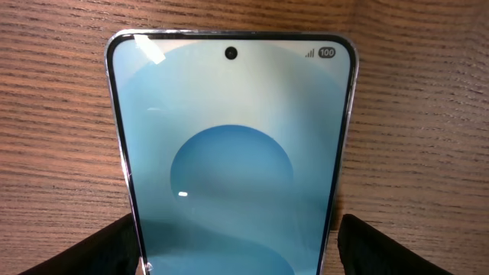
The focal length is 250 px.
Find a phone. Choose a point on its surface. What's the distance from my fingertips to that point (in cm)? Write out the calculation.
Where the fingertips would meet: pixel (242, 226), depth ≈ 9.5 cm
Phone: pixel (231, 98), depth ≈ 7.4 cm
Forward = object depth − fingertip depth = 7.4 − 9.5 = -2.1 cm
Right of the fingertips ≈ -0.3 cm
Down from the fingertips ≈ -4.5 cm
Straight-line distance = √(forward² + right² + down²) = √((-2.1)² + (-0.3)² + (-4.5)²) = 5.0 cm
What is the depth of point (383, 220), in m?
0.099
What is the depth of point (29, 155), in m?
0.086
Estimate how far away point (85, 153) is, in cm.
8.6
